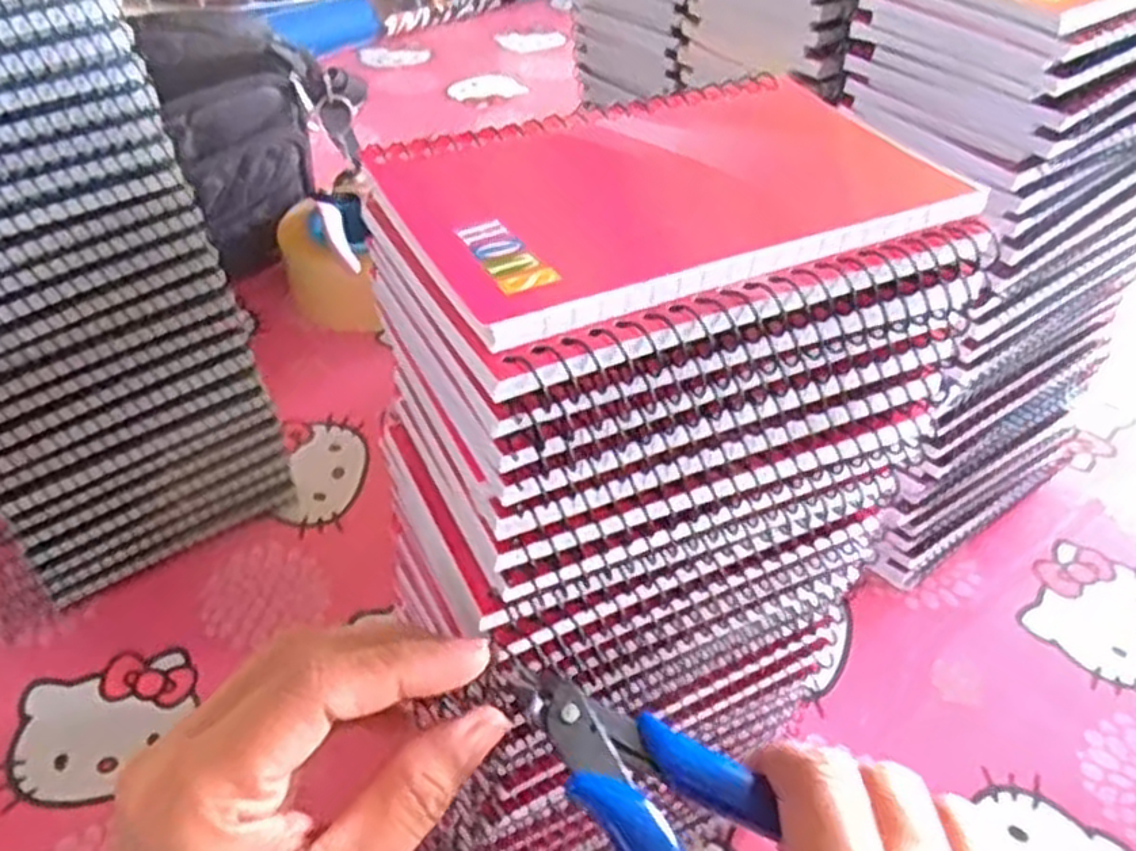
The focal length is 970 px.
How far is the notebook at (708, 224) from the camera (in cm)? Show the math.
Opposite edges: (448, 302), (981, 189)
Physical size ≈ 13.2 cm
Size in pixels = √((981 - 448)² + (302 - 189)²) = 545 px
Depth = focal length × physical size / size in pixels = 970 × 13.2 / 545 = 23.5 cm
